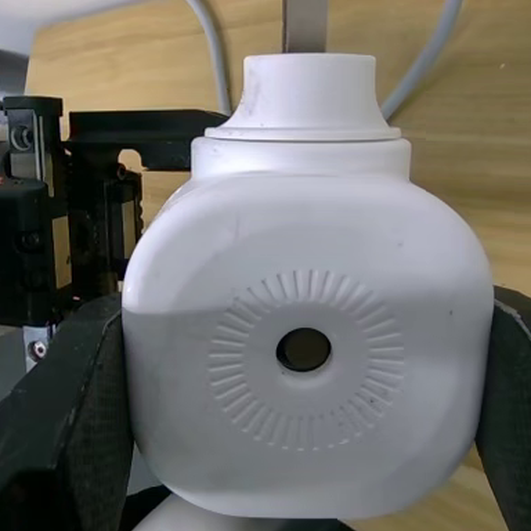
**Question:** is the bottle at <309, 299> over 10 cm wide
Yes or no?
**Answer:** No

